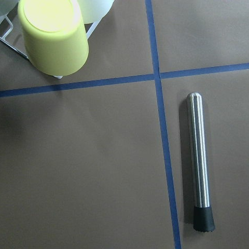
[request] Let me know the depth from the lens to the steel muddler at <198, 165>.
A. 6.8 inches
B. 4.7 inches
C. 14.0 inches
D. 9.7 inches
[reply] C. 14.0 inches
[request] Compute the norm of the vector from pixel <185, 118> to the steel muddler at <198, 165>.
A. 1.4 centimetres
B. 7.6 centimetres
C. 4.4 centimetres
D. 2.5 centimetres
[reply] B. 7.6 centimetres
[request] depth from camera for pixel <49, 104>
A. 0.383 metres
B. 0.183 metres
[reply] A. 0.383 metres
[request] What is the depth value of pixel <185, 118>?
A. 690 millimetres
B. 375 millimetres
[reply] B. 375 millimetres
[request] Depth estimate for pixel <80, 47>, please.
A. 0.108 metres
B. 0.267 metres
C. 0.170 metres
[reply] B. 0.267 metres
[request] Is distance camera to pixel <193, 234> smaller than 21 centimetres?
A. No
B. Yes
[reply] A. No
